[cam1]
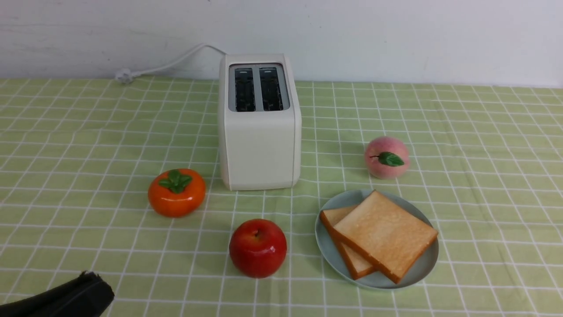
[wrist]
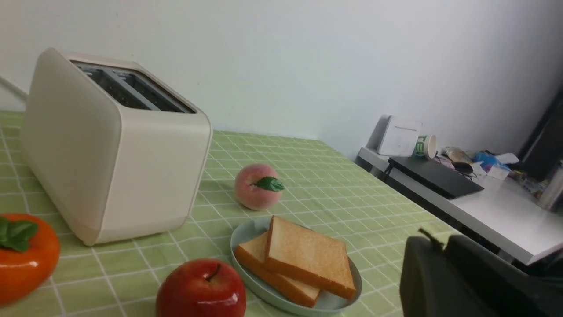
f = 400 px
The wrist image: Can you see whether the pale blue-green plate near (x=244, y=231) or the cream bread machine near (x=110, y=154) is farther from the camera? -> the pale blue-green plate
